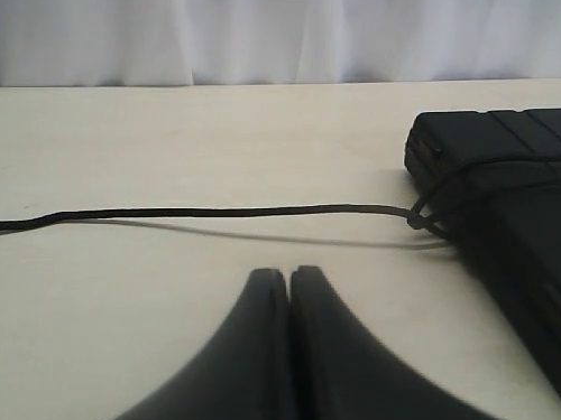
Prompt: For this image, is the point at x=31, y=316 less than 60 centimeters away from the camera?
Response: Yes

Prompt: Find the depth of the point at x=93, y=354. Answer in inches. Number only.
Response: 13.2

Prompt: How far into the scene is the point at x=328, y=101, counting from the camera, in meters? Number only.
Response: 0.659

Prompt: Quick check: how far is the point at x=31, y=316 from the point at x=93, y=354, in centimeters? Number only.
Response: 5.4

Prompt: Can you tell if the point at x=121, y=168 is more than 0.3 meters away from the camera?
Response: Yes

